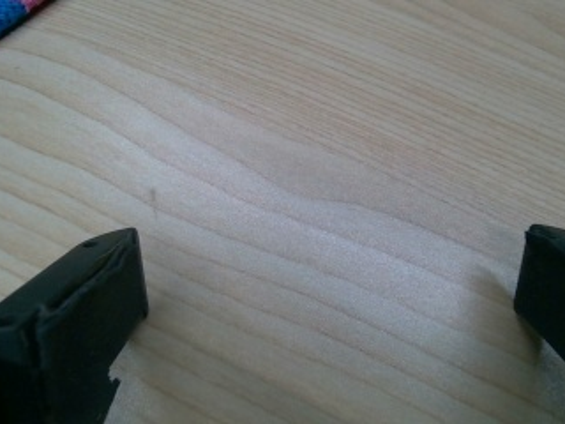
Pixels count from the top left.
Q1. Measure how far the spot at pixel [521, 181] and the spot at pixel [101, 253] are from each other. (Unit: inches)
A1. 4.4

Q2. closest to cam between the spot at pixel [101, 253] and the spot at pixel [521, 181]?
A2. spot at pixel [101, 253]

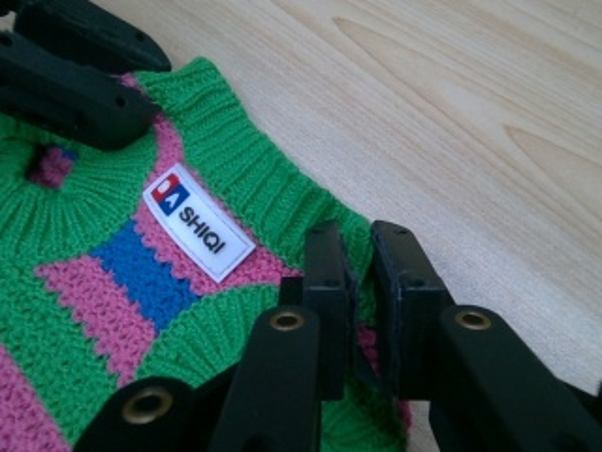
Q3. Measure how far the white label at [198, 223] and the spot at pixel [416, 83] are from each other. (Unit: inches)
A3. 3.7

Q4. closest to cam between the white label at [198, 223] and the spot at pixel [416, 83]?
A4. white label at [198, 223]

